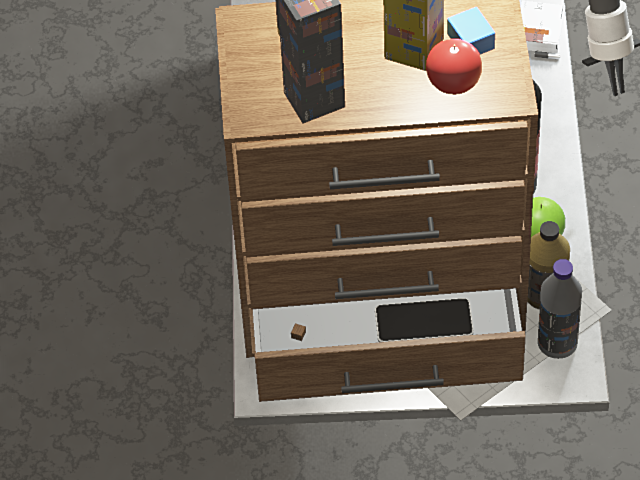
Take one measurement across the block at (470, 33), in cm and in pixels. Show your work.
Actual span ≈ 6.5 cm
Opposite edges: (462, 12), (478, 52)
Span in pixels = sqrt((478 - 462)^2 + (52 - 12)^2) = 43 px
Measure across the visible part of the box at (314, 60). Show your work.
Actual span ≈ 9.0 cm
Opposite edges: (282, 62), (343, 59)
Span in pixels = sqrt((343 - 282)^2 + (62 - 59)^2) = 61 px
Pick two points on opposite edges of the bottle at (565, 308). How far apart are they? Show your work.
Actual span ≈ 6.2 cm
Opposite edges: (540, 307), (580, 310)
Span in pixels = sqrt((580 - 540)^2 + (310 - 307)^2) = 40 px
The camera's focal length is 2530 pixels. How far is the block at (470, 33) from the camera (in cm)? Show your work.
Depth = focal length * actual span / span in pixels = 2530 * 6.5 / 43 = 382.4 cm
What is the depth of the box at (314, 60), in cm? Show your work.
Depth = focal length * actual span / span in pixels = 2530 * 9.0 / 61 = 373.3 cm
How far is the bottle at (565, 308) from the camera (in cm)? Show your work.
Depth = focal length * actual span / span in pixels = 2530 * 6.2 / 40 = 392.1 cm
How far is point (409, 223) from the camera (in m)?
3.78
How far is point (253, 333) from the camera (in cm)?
407.5
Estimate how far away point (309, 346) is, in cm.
405.2
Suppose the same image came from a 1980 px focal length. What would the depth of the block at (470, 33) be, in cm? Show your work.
Depth = focal length * actual span / span in pixels = 1980 * 6.5 / 43 = 299.3 cm
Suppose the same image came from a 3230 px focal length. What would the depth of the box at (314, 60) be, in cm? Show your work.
Depth = focal length * actual span / span in pixels = 3230 * 9.0 / 61 = 476.6 cm
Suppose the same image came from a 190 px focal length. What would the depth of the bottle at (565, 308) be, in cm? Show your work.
Depth = focal length * actual span / span in pixels = 190 * 6.2 / 40 = 29.4 cm
